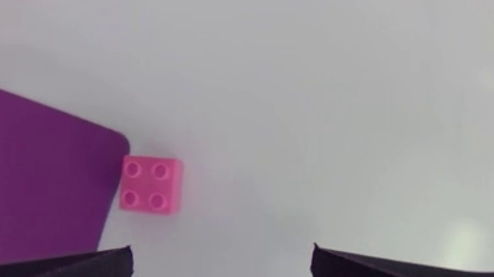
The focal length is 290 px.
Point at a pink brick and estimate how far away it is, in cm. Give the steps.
Location: (151, 175)
Edges: (148, 211), (152, 159)
Span in pixels = sqrt((152 - 148)^2 + (211 - 159)^2) = 52 px
True span ≈ 2.9 cm
Distance from the camera = focal length * true span / span in pixels = 290 * 2.9 / 52 = 16.2 cm
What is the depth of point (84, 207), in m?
0.181
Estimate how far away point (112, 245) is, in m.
0.180
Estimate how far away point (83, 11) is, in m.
0.190
